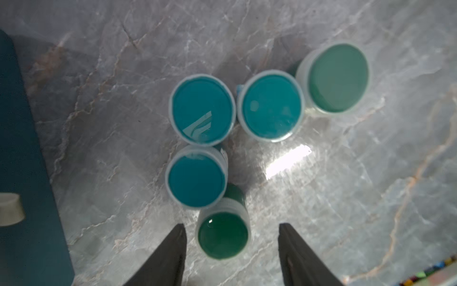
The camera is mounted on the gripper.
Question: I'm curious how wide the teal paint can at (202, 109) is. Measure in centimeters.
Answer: 3 centimeters

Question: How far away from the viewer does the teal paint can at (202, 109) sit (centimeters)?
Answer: 8 centimeters

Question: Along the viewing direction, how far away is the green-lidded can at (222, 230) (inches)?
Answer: 4 inches

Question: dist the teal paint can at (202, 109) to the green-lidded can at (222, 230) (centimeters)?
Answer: 6 centimeters

